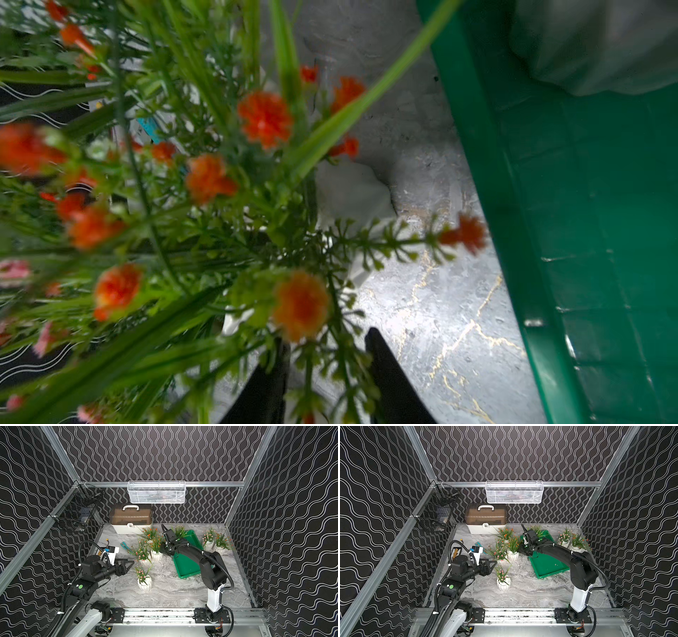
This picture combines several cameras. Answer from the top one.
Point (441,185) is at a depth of 6.1 inches.
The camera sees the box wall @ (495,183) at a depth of 3.6 inches.
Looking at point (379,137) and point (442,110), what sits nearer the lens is point (442,110).
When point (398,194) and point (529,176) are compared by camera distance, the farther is point (398,194).
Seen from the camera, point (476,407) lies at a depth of 6.4 inches.
